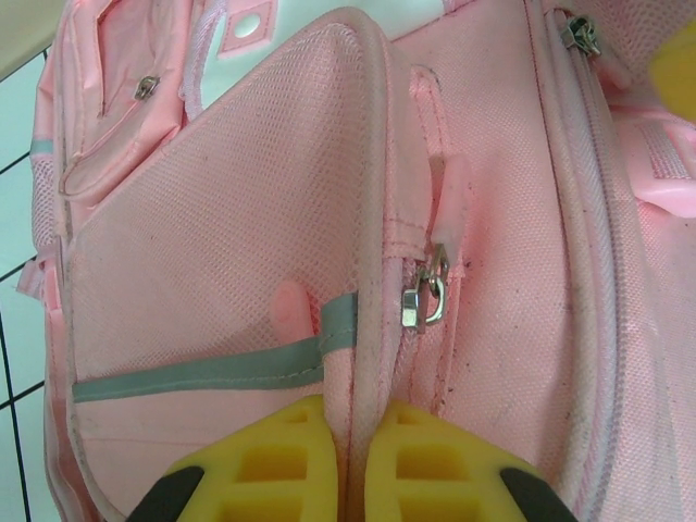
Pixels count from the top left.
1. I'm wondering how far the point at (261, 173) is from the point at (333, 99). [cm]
3.4 cm.
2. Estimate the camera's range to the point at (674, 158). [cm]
12.6 cm.
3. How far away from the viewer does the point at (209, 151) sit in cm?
15.3 cm.
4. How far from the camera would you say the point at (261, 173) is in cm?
13.4 cm.
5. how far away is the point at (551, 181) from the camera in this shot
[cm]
11.6 cm.
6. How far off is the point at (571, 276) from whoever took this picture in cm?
10.6 cm.
